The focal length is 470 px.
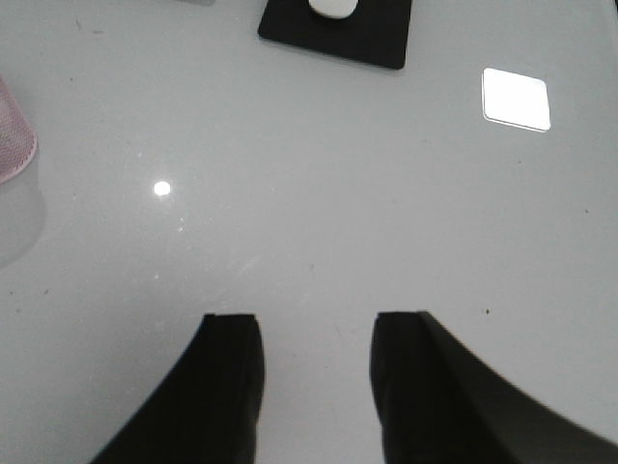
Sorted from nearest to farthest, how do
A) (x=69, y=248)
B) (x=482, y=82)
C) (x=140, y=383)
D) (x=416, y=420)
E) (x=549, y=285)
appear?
(x=416, y=420)
(x=140, y=383)
(x=69, y=248)
(x=549, y=285)
(x=482, y=82)

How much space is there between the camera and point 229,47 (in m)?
0.50

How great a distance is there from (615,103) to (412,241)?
0.33 m

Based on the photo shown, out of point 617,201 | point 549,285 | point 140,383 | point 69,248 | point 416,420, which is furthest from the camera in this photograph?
point 617,201

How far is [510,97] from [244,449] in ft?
1.75

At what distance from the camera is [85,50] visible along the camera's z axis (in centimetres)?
47.0

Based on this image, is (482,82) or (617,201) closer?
(617,201)

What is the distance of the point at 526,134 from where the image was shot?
503 mm

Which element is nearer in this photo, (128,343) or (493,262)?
(128,343)

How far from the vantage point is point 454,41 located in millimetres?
560

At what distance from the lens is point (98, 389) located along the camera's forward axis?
32.8 cm

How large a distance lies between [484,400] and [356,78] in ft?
1.53

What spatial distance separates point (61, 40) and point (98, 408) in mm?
354

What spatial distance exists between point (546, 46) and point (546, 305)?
1.119 ft

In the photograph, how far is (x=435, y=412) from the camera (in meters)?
0.08

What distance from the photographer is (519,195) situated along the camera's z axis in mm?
462

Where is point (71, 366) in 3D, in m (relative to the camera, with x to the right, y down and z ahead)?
(-0.162, 0.101, 0.332)

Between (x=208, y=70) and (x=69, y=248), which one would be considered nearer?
(x=69, y=248)

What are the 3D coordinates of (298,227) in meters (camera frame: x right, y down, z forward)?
(-0.006, 0.006, 0.410)

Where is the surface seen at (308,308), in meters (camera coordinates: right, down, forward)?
(0.002, 0.070, 0.376)

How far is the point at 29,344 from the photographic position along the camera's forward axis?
13.19 inches

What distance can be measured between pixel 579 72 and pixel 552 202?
20.4 cm

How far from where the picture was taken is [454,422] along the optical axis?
78 mm
